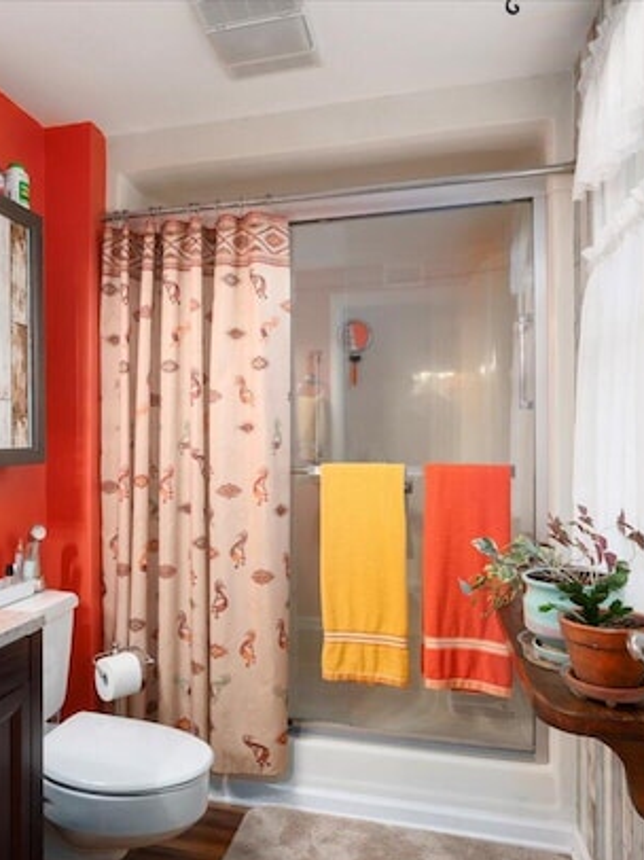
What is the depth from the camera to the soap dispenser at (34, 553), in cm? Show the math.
Edge pixels: (40, 524), (36, 589)
Actual span across the line of sight ≈ 21.3 cm
Span in pixels = √((40 − 36)² + (589 − 524)²) = 65 px
Focal length ≈ 650 px
Distance = focal length × actual span / span in pixels = 650 × 21.3 / 65 = 213.0 cm
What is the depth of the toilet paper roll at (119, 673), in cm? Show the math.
Edge pixels: (116, 650), (116, 701)
Actual span across the line of sight ≈ 16.7 cm
Span in pixels = 701 − 650 = 51 px
Distance = focal length × actual span / span in pixels = 650 × 16.7 / 51 = 212.8 cm
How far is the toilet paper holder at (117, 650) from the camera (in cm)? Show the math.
Edge pixels: (95, 653), (155, 663)
Actual span across the line of sight ≈ 22.3 cm
Span in pixels = √((155 − 95)² + (663 − 653)²) = 61 px
Distance = focal length × actual span / span in pixels = 650 × 22.3 / 61 = 237.6 cm
